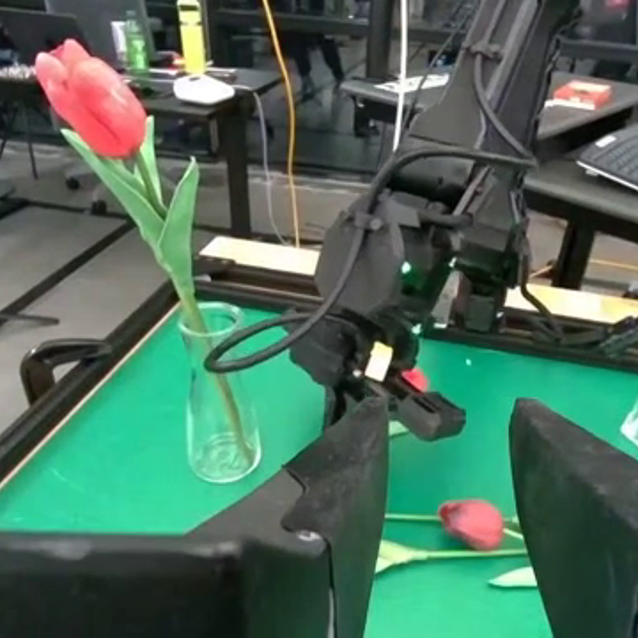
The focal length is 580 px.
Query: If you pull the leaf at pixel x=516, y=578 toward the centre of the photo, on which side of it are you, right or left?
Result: left
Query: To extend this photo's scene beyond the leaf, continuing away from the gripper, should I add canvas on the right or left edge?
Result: right
